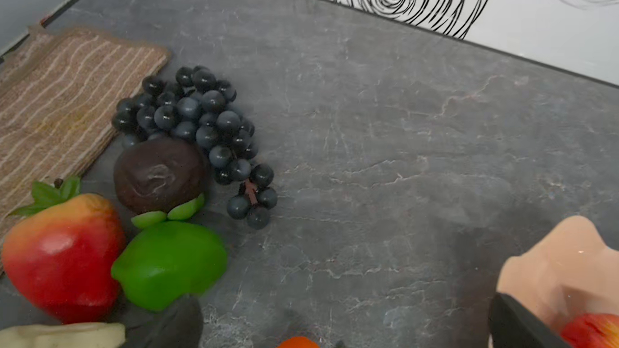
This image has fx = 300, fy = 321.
Q: Given that the red strawberry at <64, 253> won't move, must the wrinkled dark brown fruit at <158, 175> go left or right to reach it?
A: left
Q: To place the red strawberry at <64, 253> at the wrinkled dark brown fruit at <158, 175>, would a person move it down or up in the picture?
A: up
